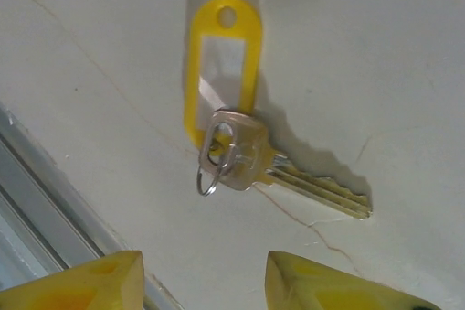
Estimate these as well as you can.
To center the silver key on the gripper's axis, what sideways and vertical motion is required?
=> About 0.4 inches right and 0.7 inches up.
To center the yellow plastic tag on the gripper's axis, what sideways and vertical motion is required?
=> About 0.2 inches right and 2.3 inches up.
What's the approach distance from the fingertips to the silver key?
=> The silver key: 1.2 inches.
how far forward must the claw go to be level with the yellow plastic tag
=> Roughly 1.6 inches ahead of the tips.
